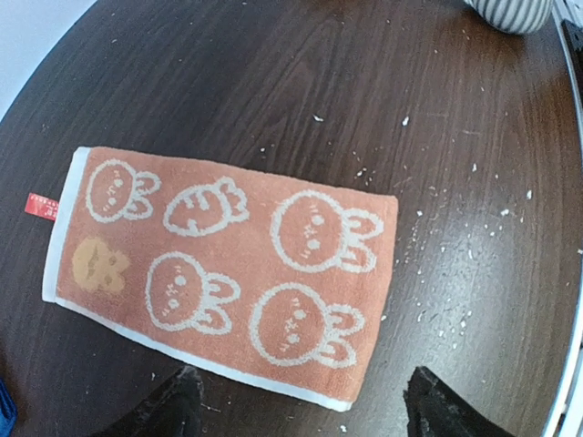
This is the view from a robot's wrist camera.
camera-to-mug at pixel x=515, y=12 distance ... 21.2 cm
the surface at x=187, y=278 depth ... 18.2 cm
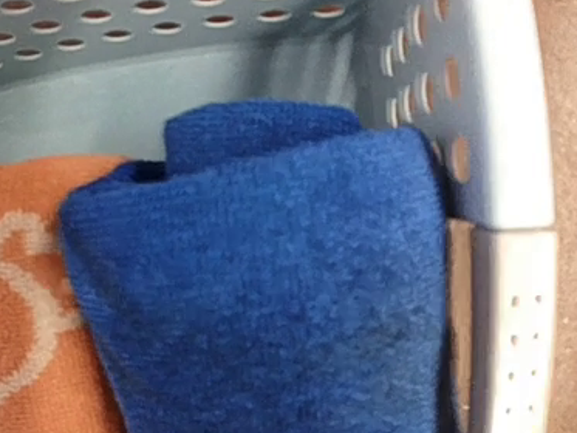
camera-to-surface at x=540, y=102 distance ... 7.3 cm
the surface at x=259, y=132 depth ... 8.3 cm
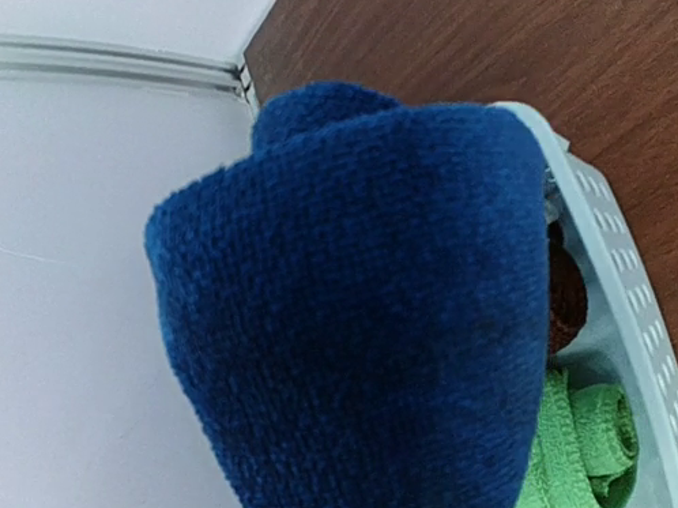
camera-to-rolled royal blue towel at pixel x=350, y=334 distance ... 5.4 cm
the rolled green towel at pixel x=586, y=448 depth ... 14.2 cm
